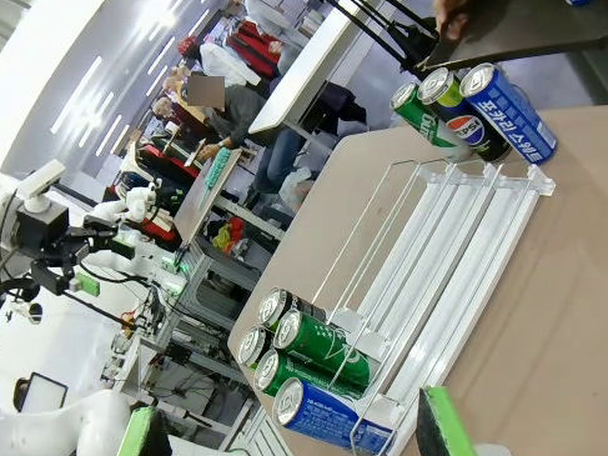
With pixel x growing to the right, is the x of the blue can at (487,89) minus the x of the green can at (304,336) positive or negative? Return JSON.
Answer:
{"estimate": "positive"}
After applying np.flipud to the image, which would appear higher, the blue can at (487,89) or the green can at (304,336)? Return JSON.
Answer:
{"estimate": "the green can"}
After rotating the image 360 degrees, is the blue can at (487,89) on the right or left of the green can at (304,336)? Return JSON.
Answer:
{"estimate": "right"}
